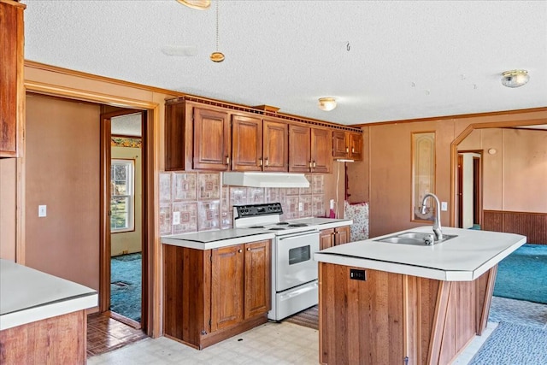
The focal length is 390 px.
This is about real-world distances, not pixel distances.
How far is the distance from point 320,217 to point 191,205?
2.24m

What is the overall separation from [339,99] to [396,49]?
154 cm

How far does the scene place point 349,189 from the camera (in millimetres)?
6027

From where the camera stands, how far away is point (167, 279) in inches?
139

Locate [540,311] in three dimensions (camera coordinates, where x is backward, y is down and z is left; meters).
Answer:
(-4.13, 1.35, -2.80)

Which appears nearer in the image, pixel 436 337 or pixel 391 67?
pixel 436 337

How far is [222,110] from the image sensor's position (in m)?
3.79

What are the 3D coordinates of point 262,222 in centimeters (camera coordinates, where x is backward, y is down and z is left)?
(-450, 46, 12)

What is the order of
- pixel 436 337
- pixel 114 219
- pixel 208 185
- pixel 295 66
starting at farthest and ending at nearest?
1. pixel 114 219
2. pixel 208 185
3. pixel 295 66
4. pixel 436 337

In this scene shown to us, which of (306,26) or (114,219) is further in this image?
(114,219)

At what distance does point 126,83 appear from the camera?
327cm

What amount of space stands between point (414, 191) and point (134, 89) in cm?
383

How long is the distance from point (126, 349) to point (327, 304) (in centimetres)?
177

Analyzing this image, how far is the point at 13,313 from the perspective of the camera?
4.63ft

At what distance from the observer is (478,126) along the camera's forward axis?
16.1 feet

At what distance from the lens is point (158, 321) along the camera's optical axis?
3537 millimetres

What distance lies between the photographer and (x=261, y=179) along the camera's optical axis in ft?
13.9

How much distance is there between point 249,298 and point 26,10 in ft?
8.97

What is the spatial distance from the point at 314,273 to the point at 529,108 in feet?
9.97

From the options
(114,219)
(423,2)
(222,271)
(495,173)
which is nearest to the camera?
(423,2)

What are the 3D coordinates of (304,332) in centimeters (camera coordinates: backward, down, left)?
(-358, 136, -28)

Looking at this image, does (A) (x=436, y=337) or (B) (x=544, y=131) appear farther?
(B) (x=544, y=131)

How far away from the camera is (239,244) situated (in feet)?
11.6
